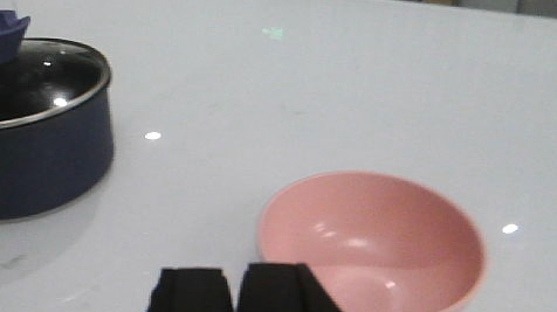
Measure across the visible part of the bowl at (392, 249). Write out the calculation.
Real span ≈ 13.1 cm
Opposite edges: (294, 182), (460, 310)
Apparent span = √((460 - 294)² + (310 - 182)²) = 210 px
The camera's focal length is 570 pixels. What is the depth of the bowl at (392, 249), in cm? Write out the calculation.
Distance from the camera = focal length · real span / apparent span = 570 · 13.1 / 210 = 35.6 cm
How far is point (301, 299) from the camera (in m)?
0.10
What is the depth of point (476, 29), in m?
0.82
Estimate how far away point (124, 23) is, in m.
0.85
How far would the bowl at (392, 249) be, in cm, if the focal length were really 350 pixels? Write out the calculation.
Distance from the camera = focal length · real span / apparent span = 350 · 13.1 / 210 = 21.8 cm
